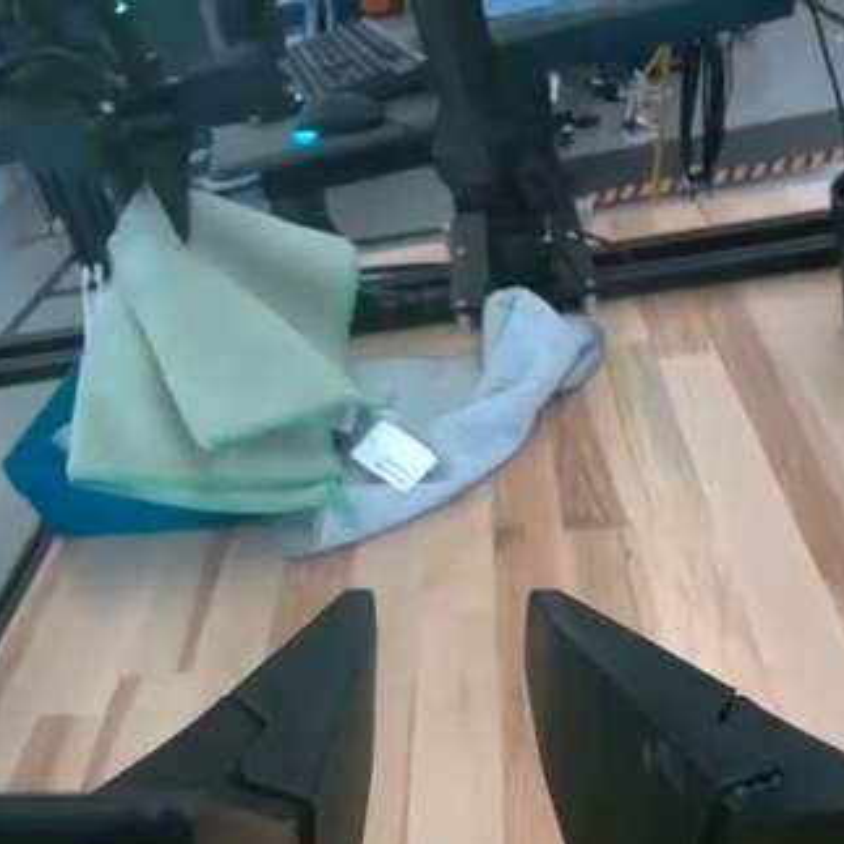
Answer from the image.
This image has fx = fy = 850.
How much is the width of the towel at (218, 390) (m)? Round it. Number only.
0.17
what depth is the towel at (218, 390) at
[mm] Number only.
512
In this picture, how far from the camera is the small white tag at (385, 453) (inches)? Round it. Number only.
22
